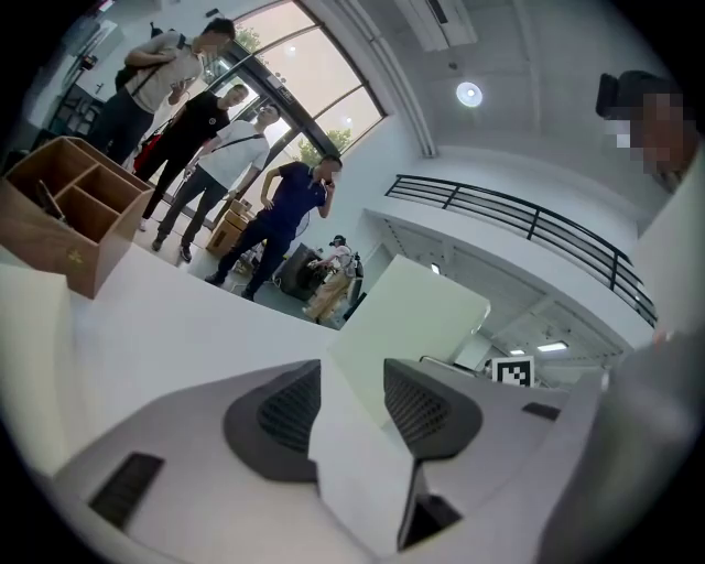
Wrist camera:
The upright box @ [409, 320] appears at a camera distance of 0.32 m.
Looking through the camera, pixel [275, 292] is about 2.41 m away.
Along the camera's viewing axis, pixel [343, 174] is 2.98 m out.
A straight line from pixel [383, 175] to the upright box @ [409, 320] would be 4.05 m long.
